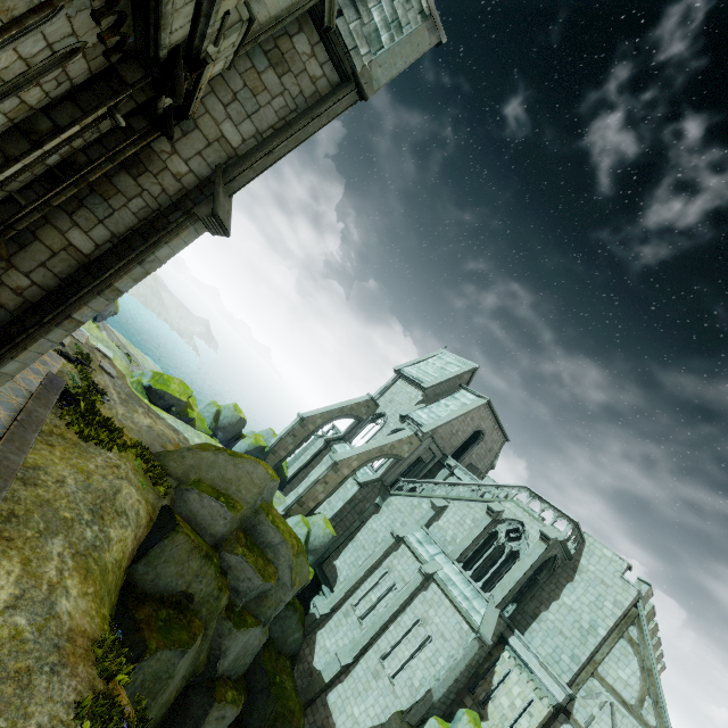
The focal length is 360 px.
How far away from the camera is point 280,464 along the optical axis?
105 ft

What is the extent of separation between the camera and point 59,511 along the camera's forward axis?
10.1 meters

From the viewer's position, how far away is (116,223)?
8992 millimetres

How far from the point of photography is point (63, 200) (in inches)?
331

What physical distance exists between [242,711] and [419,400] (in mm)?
23120

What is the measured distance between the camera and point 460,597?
19969 millimetres

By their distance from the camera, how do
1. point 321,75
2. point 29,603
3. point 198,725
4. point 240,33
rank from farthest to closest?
point 198,725 > point 321,75 > point 29,603 > point 240,33

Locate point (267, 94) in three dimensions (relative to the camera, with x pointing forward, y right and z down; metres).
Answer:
(9.64, -2.55, -7.13)

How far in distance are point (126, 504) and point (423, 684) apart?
55.2 ft

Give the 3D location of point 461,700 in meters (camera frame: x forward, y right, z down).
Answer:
(19.59, 5.24, 18.09)

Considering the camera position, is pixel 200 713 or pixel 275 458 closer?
pixel 200 713

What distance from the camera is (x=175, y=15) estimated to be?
439cm

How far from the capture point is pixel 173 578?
42.3 ft

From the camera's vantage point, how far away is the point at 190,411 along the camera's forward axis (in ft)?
85.5

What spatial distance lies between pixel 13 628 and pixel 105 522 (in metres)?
4.29

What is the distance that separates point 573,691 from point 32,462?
25592 millimetres

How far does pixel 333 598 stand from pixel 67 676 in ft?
60.3

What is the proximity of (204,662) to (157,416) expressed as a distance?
42.7ft

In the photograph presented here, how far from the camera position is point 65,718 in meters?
6.76

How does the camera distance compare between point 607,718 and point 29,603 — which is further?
point 607,718

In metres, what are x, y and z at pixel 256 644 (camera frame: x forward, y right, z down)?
(17.20, -5.08, 13.25)

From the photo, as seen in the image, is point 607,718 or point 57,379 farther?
point 607,718

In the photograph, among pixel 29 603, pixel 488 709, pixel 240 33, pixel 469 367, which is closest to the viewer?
pixel 240 33
